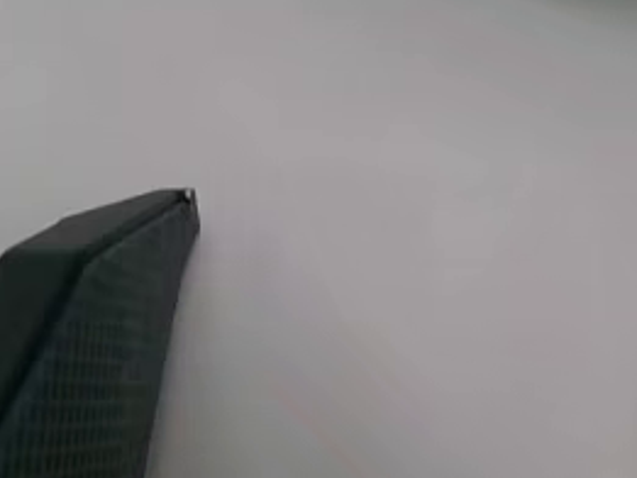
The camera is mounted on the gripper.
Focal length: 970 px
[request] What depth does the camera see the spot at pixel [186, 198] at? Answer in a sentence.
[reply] That's 0.101 m.
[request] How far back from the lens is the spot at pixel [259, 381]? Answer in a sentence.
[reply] It's roughly 0.105 m from the lens.
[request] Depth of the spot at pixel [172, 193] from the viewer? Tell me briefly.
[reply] Roughly 0.097 m.
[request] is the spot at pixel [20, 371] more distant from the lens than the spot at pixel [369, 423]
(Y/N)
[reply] N
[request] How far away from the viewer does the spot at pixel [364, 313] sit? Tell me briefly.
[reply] Maybe 0.110 m.
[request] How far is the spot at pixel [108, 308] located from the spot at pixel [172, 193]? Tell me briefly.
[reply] 0.020 m
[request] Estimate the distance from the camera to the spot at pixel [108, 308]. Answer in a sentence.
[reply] That's 0.080 m.
